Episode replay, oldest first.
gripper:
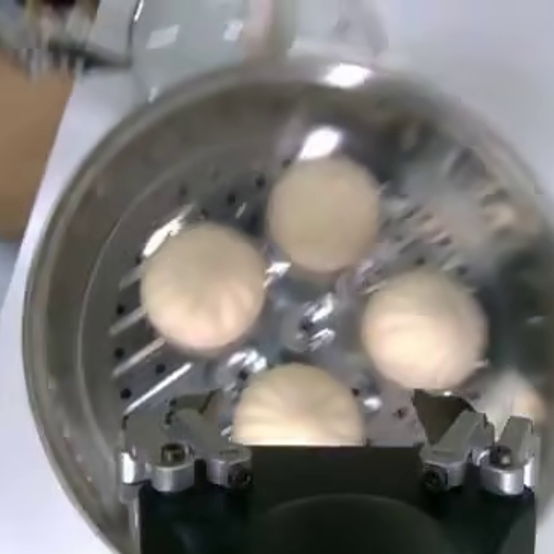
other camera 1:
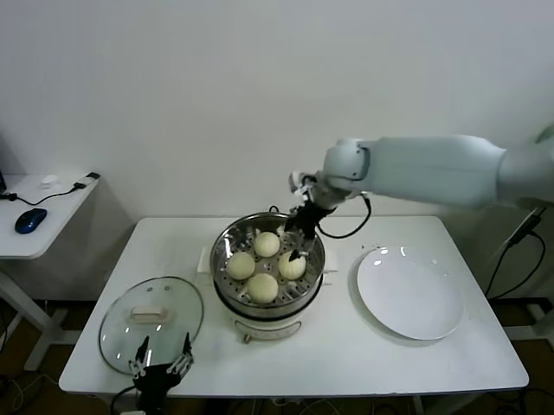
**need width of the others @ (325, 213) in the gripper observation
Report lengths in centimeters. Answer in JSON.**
{"result_cm": 7.2}

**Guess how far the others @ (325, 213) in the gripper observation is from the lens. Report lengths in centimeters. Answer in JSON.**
{"result_cm": 30.8}

